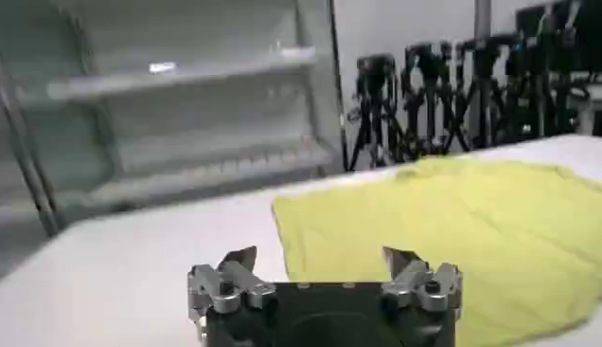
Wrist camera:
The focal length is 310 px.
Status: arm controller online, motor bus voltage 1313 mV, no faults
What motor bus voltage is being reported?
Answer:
1313 mV
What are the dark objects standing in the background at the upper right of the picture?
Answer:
They look like a row of black tripods.
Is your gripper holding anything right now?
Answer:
No, the gripper's jaws are open and there is nothing between them.
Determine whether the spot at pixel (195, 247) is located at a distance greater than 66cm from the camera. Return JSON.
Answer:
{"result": false}
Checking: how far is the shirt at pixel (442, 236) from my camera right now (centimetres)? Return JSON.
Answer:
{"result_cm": 41.4}
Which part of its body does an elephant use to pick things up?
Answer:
An elephant picks things up with its trunk.
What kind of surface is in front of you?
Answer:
A white tabletop
